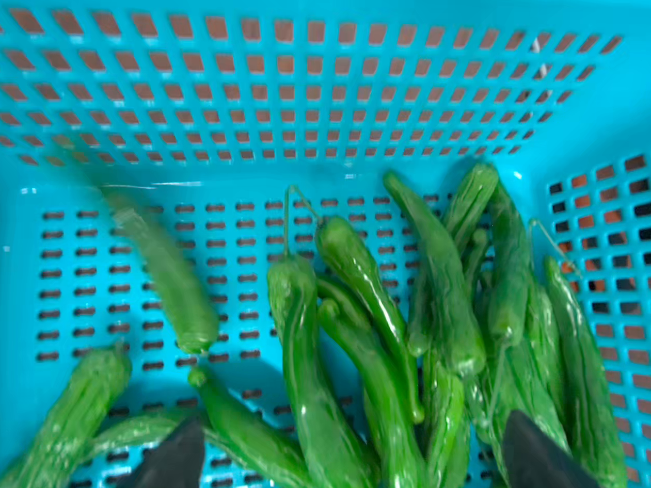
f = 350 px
The teal basket @ (246, 64): left or right of the hand?
Answer:
left
Q: Based on the wrist camera image, which vertical direction must the end effector shift to point directly at the teal basket @ (246, 64)?
Answer:
up
How far is the pepper @ (593, 436) from where the fingertips are?
Answer:
13.3 cm
In the direction the fingers point, how far is the teal basket @ (246, 64) ahead of the jaws?
Answer:
7.4 cm
